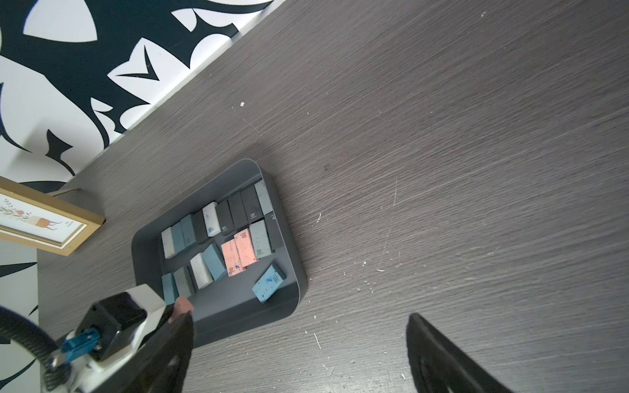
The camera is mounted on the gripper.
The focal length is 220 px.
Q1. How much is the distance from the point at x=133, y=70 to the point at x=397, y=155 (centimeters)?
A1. 49.0

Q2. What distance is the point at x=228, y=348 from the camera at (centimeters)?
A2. 32.1

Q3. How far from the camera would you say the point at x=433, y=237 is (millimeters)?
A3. 226

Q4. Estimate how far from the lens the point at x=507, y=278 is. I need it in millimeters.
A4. 199

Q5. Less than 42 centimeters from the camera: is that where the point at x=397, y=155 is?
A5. Yes.

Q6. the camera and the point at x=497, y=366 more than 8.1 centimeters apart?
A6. Yes.

